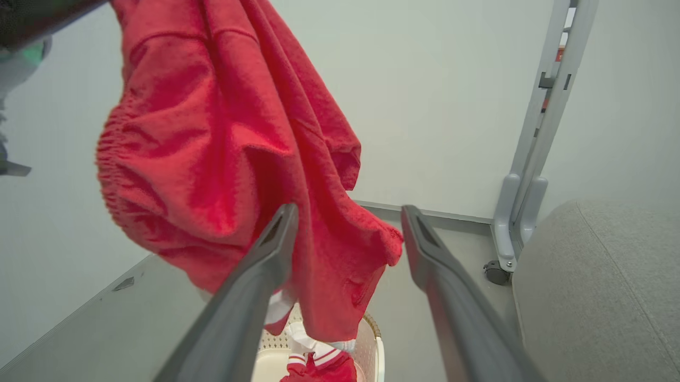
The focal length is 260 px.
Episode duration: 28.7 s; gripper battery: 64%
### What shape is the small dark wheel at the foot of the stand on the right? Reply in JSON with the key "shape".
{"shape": "round"}

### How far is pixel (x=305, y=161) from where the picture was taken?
~13.6 cm.

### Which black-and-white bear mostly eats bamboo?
The giant panda

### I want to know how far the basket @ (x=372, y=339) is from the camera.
~43.5 cm.

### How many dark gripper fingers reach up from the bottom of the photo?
There are two gripper fingers.

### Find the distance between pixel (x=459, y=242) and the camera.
~81.9 cm.

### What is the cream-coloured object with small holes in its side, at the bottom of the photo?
A basket

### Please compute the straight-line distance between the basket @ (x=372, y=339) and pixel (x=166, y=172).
~44.1 cm.

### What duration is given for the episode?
The episode duration is given as 28.7 seconds.

